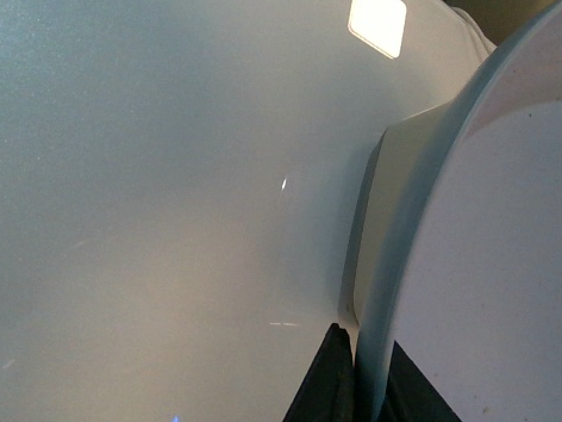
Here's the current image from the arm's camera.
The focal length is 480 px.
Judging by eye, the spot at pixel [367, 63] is 22 inches from the camera.
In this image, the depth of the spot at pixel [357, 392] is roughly 3 inches.
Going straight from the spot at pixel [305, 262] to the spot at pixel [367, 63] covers 10 inches.
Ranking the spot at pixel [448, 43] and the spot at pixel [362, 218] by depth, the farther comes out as the spot at pixel [448, 43].
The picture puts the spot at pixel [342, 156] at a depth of 20 inches.
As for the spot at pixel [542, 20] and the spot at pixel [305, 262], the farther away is the spot at pixel [305, 262].
